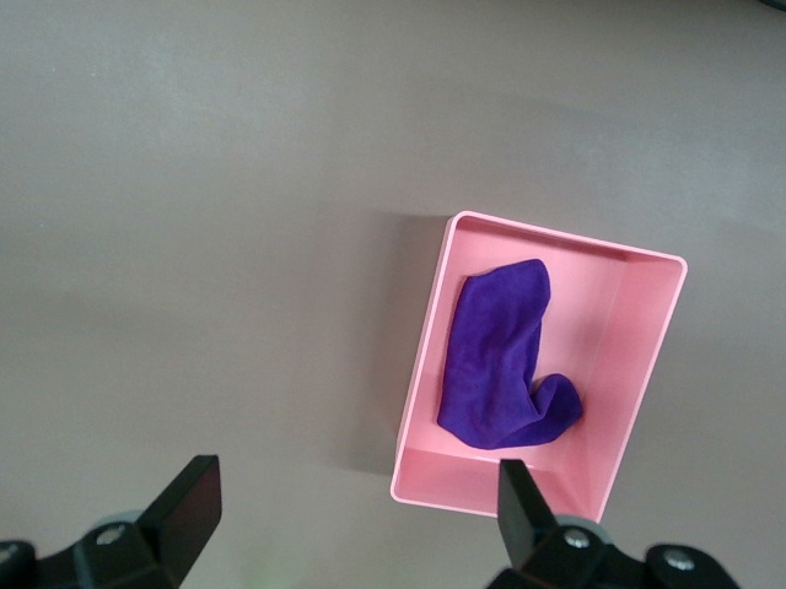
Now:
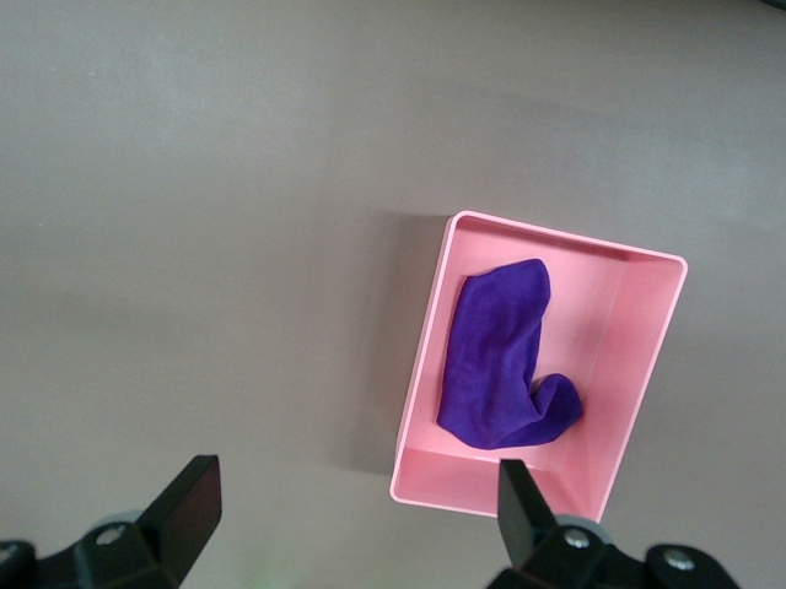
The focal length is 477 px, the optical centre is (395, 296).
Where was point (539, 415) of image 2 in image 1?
[539, 415]
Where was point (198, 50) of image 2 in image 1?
[199, 51]
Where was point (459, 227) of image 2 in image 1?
[459, 227]
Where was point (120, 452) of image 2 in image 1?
[121, 452]
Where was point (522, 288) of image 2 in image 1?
[522, 289]
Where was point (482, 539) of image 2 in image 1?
[481, 539]
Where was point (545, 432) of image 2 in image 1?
[545, 432]
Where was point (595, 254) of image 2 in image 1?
[594, 254]
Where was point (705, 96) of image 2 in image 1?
[705, 97]
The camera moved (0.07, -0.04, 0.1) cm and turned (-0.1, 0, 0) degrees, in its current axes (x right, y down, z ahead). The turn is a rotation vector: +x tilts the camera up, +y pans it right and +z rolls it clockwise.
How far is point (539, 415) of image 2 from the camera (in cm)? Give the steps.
In image 1: (539, 415)
Lens distortion: small
Corrected for the turn = (539, 415) rotated by (0.1, 0, 0) degrees = (539, 414)
Shift in y = 414 − 415 = -1 px, too small to triangulate
Depth by eye ≈ 56.5 cm
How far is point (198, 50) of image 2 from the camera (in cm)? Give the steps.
In image 1: (199, 51)
Lens distortion: small
Corrected for the turn = (199, 51) rotated by (0.1, 0, 0) degrees = (199, 50)
Shift in x = 199 − 198 = 1 px, too small to triangulate
Depth by eye ≈ 50.6 cm
